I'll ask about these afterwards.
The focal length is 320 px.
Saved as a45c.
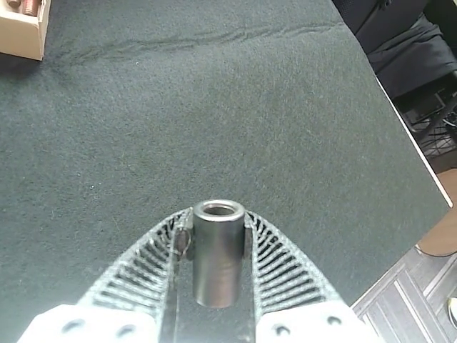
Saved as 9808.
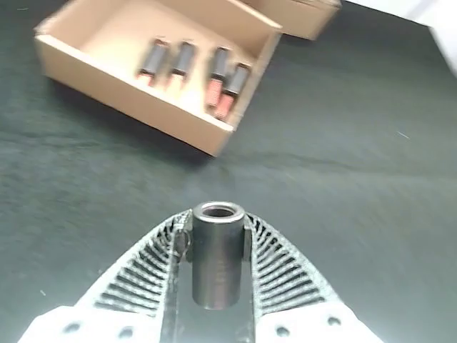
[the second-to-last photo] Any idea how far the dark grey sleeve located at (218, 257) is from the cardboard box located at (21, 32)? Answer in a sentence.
The dark grey sleeve located at (218, 257) and the cardboard box located at (21, 32) are 22.5cm apart.
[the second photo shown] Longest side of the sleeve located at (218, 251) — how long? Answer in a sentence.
In real life, the sleeve located at (218, 251) is about 4.2cm long.
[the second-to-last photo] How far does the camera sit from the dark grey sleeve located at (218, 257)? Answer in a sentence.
The z-distance from the camera to the dark grey sleeve located at (218, 257) is 12.3cm.
